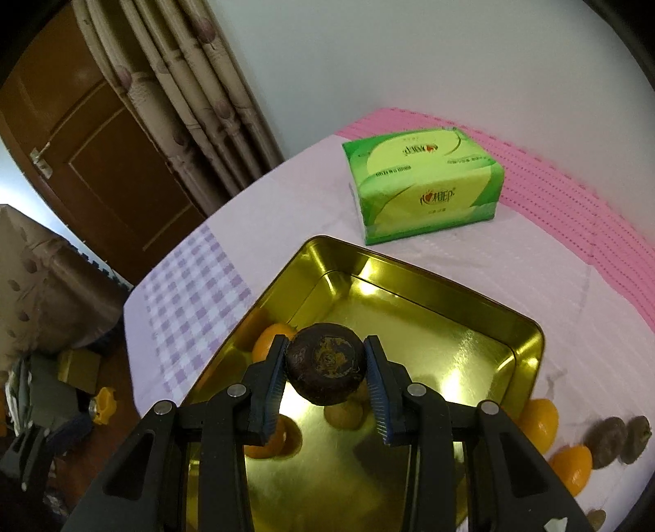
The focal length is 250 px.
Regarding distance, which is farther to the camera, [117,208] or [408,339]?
[117,208]

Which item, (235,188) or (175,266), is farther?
(235,188)

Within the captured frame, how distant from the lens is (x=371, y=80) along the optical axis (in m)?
0.378

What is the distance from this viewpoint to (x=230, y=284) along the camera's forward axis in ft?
0.828

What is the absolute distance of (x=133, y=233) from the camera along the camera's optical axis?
3.102 feet

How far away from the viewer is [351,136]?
0.360 meters

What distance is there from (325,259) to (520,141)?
339mm

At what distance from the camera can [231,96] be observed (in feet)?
2.449

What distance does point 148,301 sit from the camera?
28.6cm

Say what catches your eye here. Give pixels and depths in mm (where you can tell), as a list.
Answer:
- gold metal tray (409,278): 161 mm
- green tissue box (422,184): 175 mm
- pink strip (573,197)
- dark brown round fruit (326,368): 99 mm

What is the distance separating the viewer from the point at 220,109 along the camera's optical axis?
0.752 m

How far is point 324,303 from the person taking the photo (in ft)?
0.679

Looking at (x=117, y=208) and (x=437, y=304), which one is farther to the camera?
(x=117, y=208)

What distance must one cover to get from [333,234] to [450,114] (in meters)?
0.307

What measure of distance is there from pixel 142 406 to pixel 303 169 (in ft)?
1.222

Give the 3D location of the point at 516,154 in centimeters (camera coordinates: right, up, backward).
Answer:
(26.7, 17.2, -24.4)

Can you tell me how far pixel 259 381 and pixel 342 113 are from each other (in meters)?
0.628

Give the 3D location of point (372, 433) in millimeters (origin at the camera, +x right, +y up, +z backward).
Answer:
(32, -104, -143)
